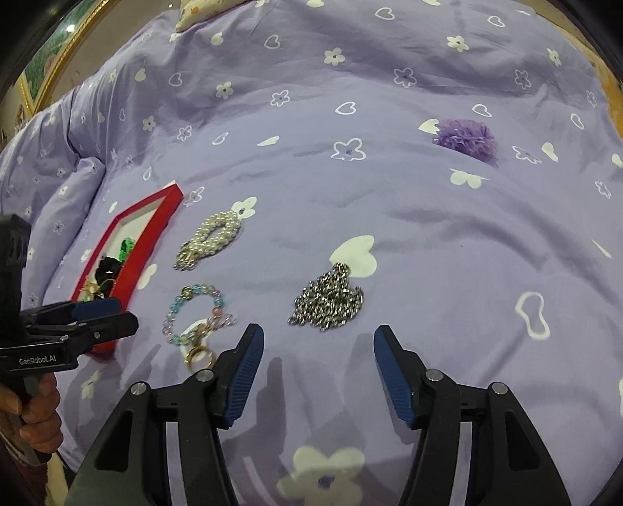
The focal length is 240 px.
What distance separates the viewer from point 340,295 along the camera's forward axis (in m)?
0.161

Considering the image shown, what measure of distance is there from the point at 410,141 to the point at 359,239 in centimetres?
16.3

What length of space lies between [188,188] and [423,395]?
42.8 centimetres

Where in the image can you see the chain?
(328, 302)

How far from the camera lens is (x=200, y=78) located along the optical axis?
1.217 feet

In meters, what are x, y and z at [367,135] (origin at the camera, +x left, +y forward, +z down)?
(-0.066, 0.275, -0.172)

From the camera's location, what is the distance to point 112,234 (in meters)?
0.364

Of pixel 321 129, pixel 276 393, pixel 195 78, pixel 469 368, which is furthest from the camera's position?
pixel 195 78

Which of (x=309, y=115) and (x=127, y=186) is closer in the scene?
(x=309, y=115)

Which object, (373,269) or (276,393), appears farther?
(373,269)

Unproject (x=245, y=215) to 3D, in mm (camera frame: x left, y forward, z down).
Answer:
(76, 246, -55)

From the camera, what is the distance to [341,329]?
0.478 ft

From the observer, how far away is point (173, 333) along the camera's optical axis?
0.576 ft

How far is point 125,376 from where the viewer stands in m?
0.154

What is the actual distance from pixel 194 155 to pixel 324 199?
0.358 m

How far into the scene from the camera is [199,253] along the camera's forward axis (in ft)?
0.740

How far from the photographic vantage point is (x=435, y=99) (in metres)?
0.296

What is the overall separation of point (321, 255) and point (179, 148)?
0.481 meters
